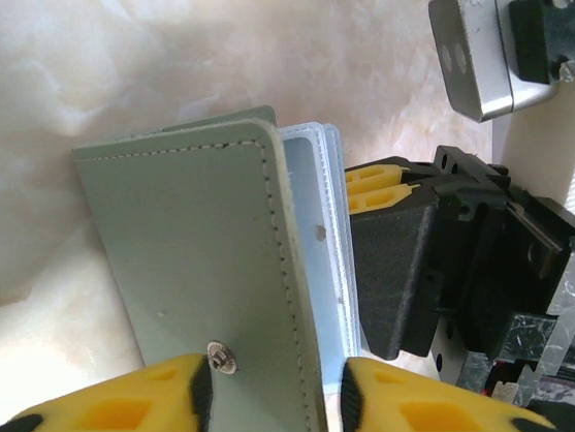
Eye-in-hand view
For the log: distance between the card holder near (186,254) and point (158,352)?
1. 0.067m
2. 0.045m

2.

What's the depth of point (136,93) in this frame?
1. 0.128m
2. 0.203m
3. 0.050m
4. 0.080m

1.

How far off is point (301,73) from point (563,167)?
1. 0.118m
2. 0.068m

1.

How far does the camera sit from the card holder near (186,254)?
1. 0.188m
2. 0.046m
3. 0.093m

3.

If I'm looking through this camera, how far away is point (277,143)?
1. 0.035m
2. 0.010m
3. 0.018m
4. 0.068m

4.

